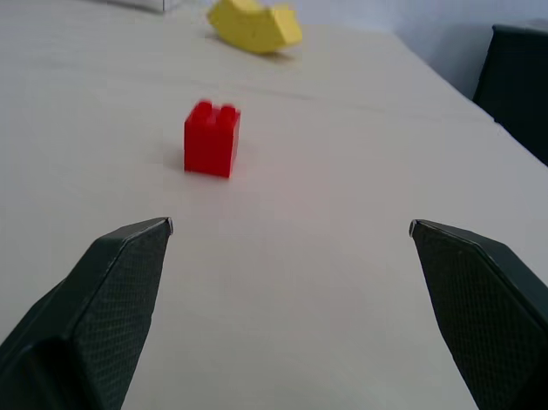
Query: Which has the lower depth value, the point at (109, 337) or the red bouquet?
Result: Not in view.
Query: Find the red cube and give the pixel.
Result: (212, 139)
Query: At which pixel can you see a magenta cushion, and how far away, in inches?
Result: Magenta cushion not visible.
